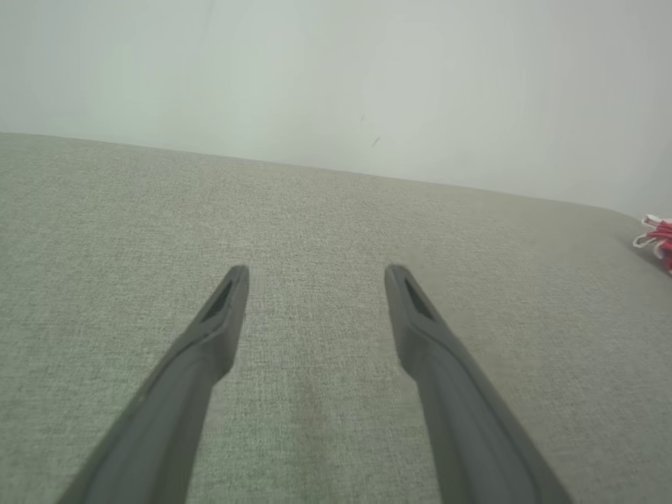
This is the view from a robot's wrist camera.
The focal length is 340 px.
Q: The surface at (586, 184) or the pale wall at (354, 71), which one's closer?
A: The pale wall at (354, 71) is nearer.
